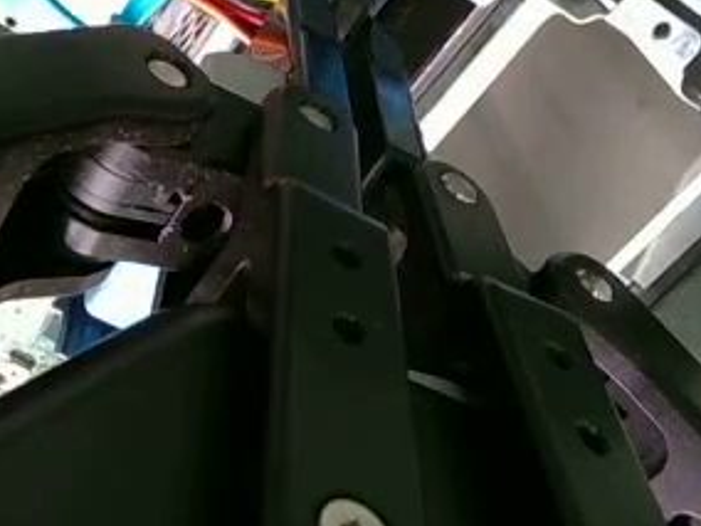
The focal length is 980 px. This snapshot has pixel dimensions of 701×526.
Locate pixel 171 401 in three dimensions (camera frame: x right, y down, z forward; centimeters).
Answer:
(-1.4, 1.1, 7.9)

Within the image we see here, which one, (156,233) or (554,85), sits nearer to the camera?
(156,233)

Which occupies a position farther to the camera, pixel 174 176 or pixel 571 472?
pixel 174 176

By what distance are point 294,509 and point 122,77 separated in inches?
2.10

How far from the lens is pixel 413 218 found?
0.395ft

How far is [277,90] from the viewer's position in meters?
0.12

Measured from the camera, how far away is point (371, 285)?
9.2 cm

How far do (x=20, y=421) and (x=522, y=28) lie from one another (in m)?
0.12

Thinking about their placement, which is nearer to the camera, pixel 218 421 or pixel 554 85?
pixel 218 421

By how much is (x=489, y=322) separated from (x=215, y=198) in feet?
0.11

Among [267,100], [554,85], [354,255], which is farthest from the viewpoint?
[554,85]

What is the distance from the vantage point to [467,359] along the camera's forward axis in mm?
103

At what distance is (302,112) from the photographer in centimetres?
11.6

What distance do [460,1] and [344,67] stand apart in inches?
1.20

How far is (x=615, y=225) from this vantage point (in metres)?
0.19

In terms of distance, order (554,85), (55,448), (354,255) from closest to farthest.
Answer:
1. (55,448)
2. (354,255)
3. (554,85)

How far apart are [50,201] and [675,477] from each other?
7.4 centimetres

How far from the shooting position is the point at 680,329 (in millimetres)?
181

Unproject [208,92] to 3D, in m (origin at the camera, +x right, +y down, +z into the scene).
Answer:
(-0.016, -0.020, 0.110)

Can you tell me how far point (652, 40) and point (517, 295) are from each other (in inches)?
3.07

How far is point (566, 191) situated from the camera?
231 mm

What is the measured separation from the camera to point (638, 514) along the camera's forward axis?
3.34 inches

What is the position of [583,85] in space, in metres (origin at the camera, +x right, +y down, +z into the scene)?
(0.058, -0.045, 0.246)
